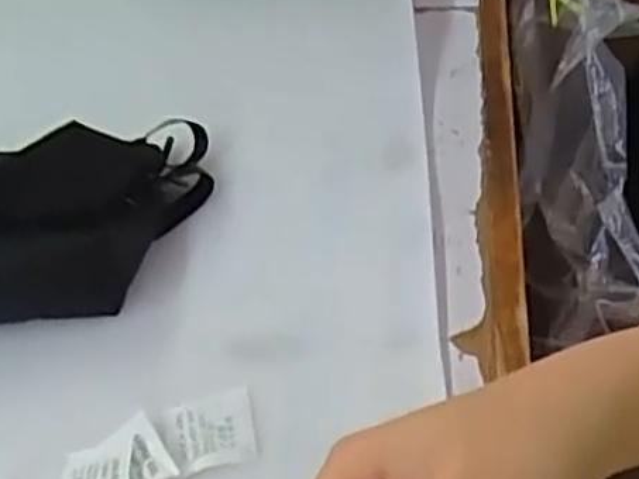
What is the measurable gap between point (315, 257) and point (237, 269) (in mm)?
44

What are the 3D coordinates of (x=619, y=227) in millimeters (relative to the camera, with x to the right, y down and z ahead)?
(235, -9, 723)

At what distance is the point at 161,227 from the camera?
0.547 metres

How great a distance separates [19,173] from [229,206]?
0.393ft

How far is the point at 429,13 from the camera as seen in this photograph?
653 millimetres

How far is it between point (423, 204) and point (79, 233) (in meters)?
0.191

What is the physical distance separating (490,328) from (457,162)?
4.74 inches

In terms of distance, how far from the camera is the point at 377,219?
547 millimetres

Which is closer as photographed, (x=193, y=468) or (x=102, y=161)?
(x=193, y=468)

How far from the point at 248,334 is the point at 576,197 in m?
0.331

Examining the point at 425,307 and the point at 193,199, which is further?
the point at 193,199

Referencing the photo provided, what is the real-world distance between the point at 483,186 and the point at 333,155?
3.75 inches

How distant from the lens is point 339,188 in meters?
0.566

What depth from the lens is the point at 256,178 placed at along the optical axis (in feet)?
1.883

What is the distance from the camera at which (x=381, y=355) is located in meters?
0.497

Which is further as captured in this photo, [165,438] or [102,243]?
[102,243]

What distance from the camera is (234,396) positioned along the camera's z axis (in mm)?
485

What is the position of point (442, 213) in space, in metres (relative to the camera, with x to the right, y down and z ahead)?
(0.071, -0.015, 0.540)

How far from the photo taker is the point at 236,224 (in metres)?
0.555

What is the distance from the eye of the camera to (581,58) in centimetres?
67.5

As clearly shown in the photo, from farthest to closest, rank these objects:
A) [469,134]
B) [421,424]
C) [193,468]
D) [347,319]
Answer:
[469,134] > [347,319] > [193,468] > [421,424]

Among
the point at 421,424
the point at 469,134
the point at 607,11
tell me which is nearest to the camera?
the point at 421,424

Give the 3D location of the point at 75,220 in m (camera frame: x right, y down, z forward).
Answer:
(-0.131, -0.010, 0.517)
